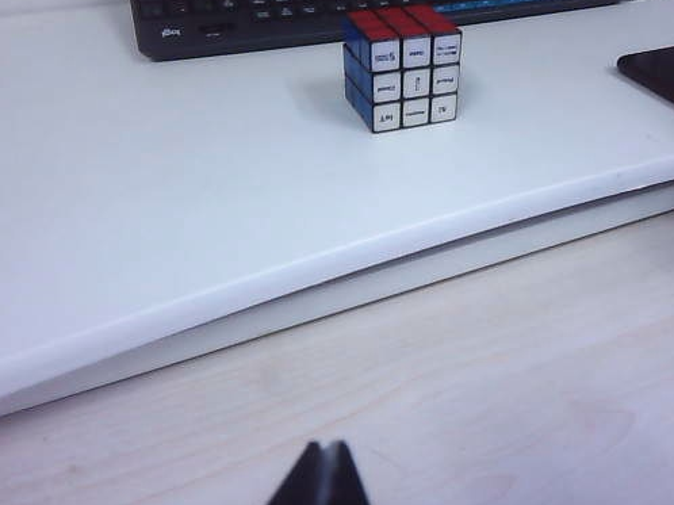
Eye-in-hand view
how far ahead along the gripper direction is the cube near (401, 52)
Report lengths in mm. 290 mm.
Tell me the sideways offset of the cube near (401, 52) relative to the end effector. Report lengths in mm. Right: 13 mm.
